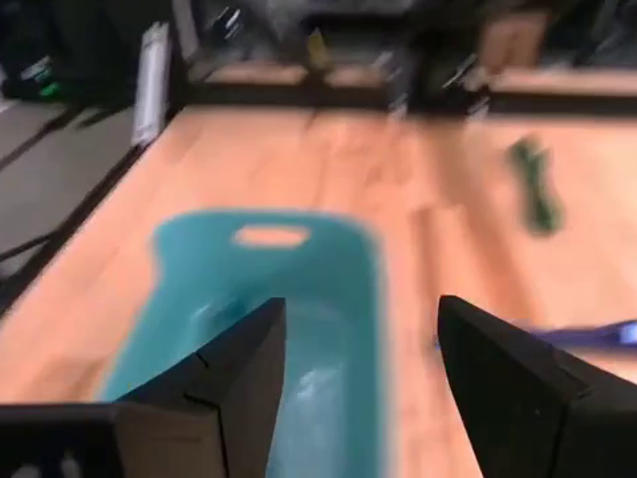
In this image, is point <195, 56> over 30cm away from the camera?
Yes
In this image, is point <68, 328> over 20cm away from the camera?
Yes
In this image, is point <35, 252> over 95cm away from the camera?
No
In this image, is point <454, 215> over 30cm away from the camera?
Yes
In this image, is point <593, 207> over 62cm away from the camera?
No
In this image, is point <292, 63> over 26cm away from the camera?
Yes
